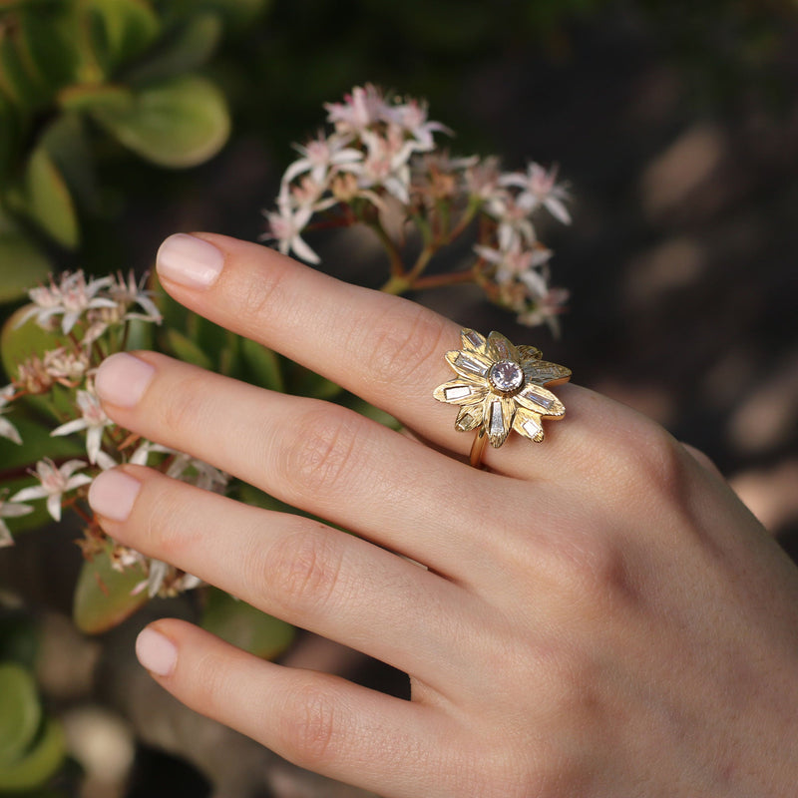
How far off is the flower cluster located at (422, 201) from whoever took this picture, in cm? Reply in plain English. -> The distance from the camera to the flower cluster located at (422, 201) is 23.9 cm.
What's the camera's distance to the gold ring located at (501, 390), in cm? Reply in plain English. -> Seen from the camera, the gold ring located at (501, 390) lies at a depth of 20.2 cm.
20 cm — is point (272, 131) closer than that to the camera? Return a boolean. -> false
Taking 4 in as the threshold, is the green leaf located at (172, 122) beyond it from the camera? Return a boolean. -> true
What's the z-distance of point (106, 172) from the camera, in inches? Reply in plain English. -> From the lens, point (106, 172) is about 11.9 in away.
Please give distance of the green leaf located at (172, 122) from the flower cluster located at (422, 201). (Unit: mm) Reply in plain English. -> Straight-line distance, the green leaf located at (172, 122) to the flower cluster located at (422, 201): 54 mm.
